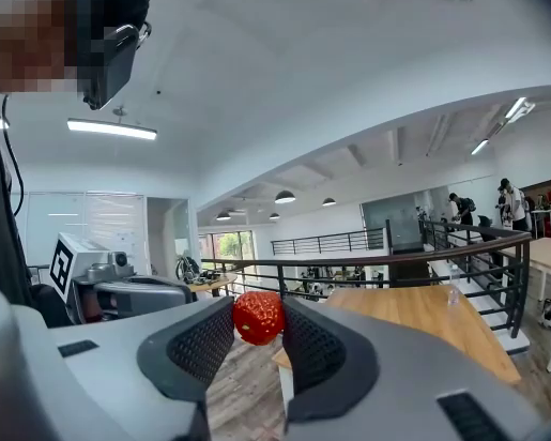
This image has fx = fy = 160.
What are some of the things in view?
Gripper jaws, a round object, railings, wooden tabletops, ceiling lights, people, a black-and-white marker
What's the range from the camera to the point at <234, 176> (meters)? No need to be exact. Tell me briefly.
About 2.1 m from the camera.
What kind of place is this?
An upper level of an indoor workspace
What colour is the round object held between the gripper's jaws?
The round object is red.
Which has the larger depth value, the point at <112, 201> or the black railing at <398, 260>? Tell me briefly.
The point at <112, 201> is more distant.
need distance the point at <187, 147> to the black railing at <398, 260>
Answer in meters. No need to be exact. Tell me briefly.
Somewhere around 3.4 m.
